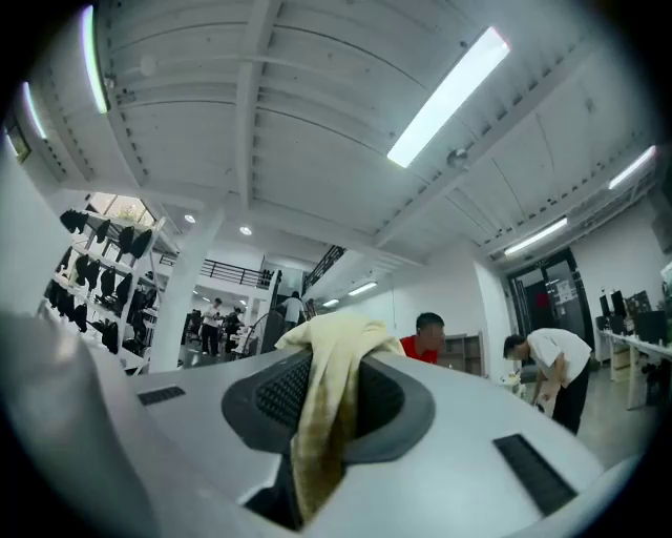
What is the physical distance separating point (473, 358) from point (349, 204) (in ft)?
9.171

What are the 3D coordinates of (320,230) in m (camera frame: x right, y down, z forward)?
(-0.232, -0.527, 2.259)

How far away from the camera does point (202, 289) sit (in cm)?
598.1

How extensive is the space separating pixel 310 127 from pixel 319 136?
119 mm

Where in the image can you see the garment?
(326,389)

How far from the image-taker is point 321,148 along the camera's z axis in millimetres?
1371

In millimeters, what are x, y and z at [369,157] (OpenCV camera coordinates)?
(330, -1124, 1422)

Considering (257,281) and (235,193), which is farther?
(257,281)

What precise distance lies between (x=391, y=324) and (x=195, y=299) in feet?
27.784

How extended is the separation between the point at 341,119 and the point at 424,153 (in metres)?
0.880

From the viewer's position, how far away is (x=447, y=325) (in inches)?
87.40

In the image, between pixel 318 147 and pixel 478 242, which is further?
pixel 478 242

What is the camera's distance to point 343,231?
2417 mm

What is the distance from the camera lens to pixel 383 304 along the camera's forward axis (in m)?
3.810

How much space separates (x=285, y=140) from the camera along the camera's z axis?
1285mm

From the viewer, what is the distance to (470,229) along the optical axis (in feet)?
7.080

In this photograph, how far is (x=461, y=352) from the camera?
72.74 inches

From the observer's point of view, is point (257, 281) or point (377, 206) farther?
point (257, 281)
